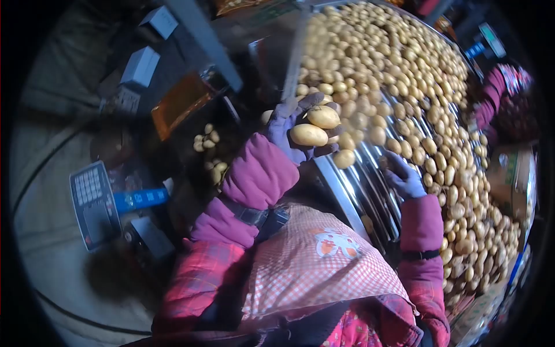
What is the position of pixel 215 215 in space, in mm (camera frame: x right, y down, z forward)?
(-106, 62, 269)

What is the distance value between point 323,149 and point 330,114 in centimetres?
6.2

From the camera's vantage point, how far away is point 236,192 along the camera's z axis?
26.4 cm

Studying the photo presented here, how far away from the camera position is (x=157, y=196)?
24.89 inches

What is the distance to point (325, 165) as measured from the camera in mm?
383

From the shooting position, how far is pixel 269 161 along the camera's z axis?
258 mm

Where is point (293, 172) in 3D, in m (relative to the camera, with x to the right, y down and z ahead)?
(0.020, -0.007, 0.281)

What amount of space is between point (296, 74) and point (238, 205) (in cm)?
35.9

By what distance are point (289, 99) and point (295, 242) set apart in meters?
0.206

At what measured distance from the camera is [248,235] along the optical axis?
0.279 m

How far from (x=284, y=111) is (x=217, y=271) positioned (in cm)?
23.7

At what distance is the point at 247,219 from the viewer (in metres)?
0.284

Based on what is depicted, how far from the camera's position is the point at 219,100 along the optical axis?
567mm

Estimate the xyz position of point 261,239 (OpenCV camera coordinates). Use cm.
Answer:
(-3.6, 11.6, 31.5)

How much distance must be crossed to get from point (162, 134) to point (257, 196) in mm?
641

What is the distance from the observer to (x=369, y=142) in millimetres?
429

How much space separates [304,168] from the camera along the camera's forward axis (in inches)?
21.01
